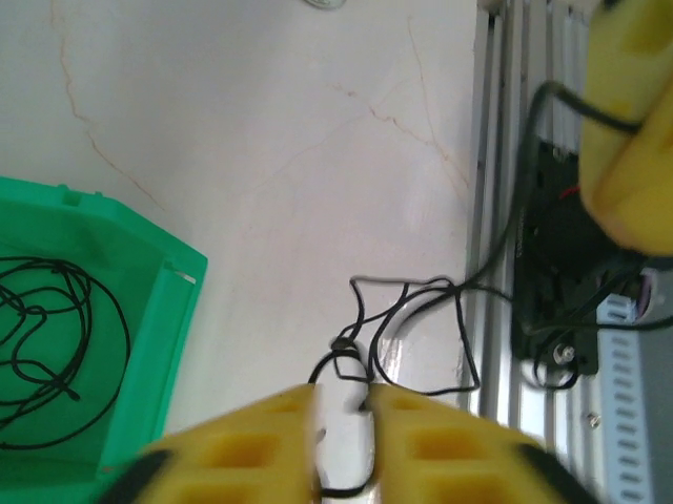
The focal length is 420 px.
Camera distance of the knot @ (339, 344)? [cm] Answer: 26.4 centimeters
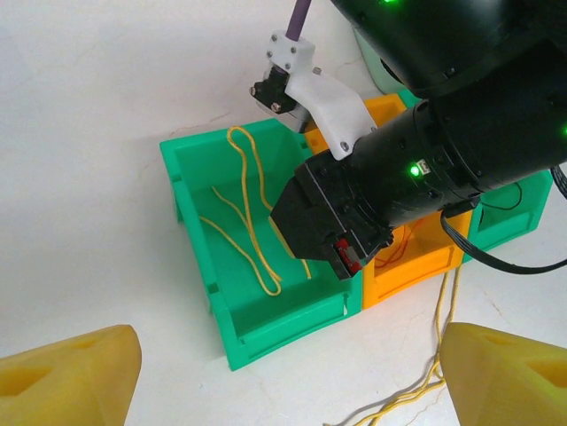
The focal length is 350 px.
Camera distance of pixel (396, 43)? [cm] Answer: 12.5 centimeters
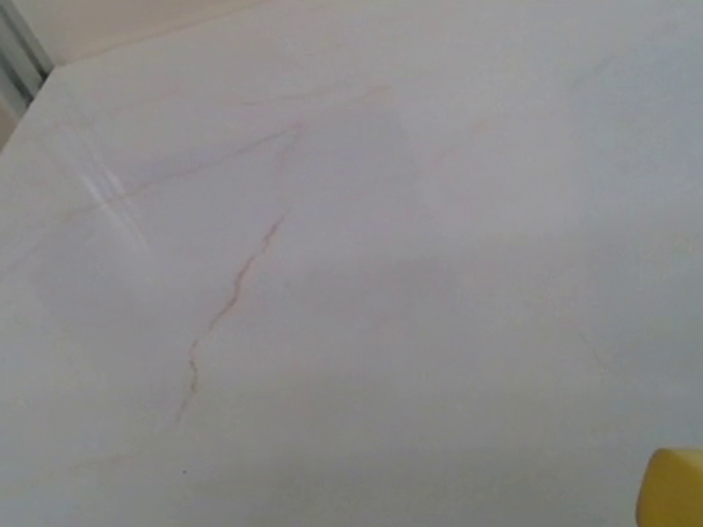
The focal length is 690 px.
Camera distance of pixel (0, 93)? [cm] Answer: 50.5 centimeters
